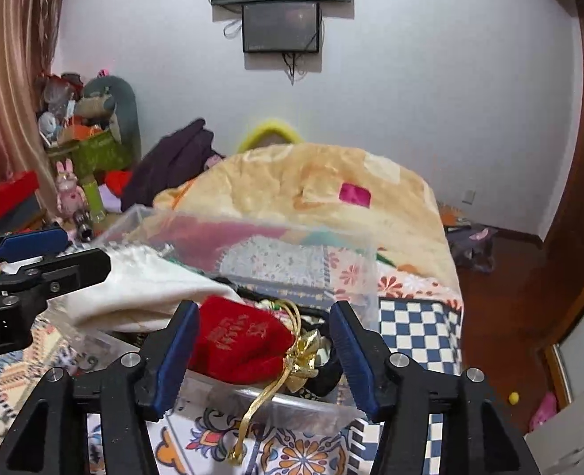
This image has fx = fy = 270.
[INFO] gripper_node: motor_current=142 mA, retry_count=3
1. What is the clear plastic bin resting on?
It is resting on a patchwork cloth with printed patterns.
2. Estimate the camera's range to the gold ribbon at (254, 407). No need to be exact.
11 cm.
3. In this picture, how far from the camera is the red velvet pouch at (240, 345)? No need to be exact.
13 cm.
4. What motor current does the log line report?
142 mA
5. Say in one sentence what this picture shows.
A pair of robot gripper fingers is held over a clear plastic bin containing a red pouch, a white cloth item and other things, in a furnished room.
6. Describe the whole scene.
A clear plastic bin with a red pouch, a white cloth item, a gold ribbon and some dark objects sits on a patterned patchwork cloth, with black and blue gripper parts in the foreground. Behind it are a cream-coloured cover, a dark garment and a cluttered corner with a pink stuffed toy. A pale wall with a dark panel mounted on it is at the back, and a brown floor is visible on the right.
